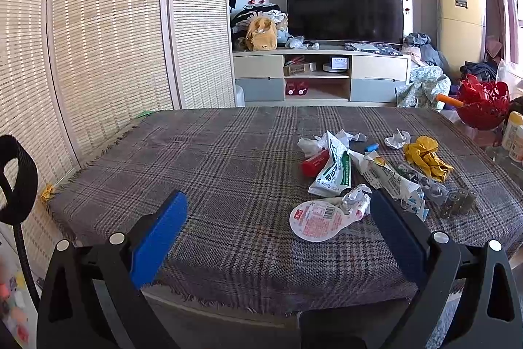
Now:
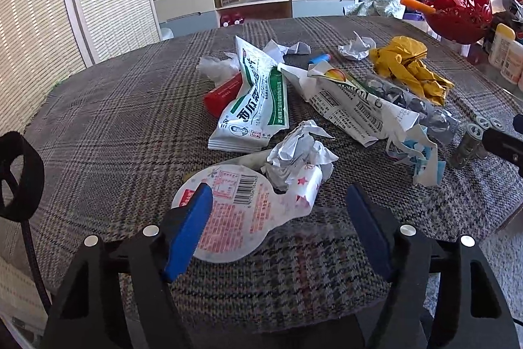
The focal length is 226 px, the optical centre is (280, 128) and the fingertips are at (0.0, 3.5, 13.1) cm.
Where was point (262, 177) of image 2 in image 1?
[338, 208]
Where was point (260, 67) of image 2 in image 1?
[337, 150]
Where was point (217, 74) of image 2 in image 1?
[309, 149]
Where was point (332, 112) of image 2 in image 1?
[375, 181]
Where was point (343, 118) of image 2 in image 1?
[381, 185]
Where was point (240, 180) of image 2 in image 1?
[326, 208]
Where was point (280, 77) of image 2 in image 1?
[348, 158]
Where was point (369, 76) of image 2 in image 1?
[400, 162]
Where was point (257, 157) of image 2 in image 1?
[334, 200]
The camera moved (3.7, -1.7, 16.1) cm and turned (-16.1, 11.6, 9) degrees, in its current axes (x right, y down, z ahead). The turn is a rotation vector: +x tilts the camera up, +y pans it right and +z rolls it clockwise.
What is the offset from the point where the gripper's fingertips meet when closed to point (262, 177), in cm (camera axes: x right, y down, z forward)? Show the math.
Match in image 1: (338, 208)
Lens distortion: too large to triangulate
Depth by eye ≈ 14.1 cm
Right of the camera = (x − centre x) × depth ÷ focal length = (262 − 280) × 14.1 ÷ 226 = -1.1 cm
Down from the camera = (y − centre y) × depth ÷ focal length = (177 − 128) × 14.1 ÷ 226 = 3.1 cm
From the fingertips = (right, down, depth) − fingertips = (-1.1, 3.1, 14.1) − (0.0, 3.5, 13.1) = (-1.1, -0.4, 1.0) cm
Would the fingertips close on that exact spot? maybe
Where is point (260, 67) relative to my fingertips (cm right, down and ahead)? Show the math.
Match in image 1: (337, 150)
Lens distortion: too large to triangulate
Depth by eye ≈ 21.6 cm
Right of the camera ≈ -2.0 cm
Down from the camera ≈ -6.0 cm
From the fingertips = (right, down, depth) − fingertips = (-2.0, -6.0, 21.6) − (0.0, 3.5, 13.1) = (-2.0, -9.5, 8.5) cm
Would the fingertips close on that exact spot? no
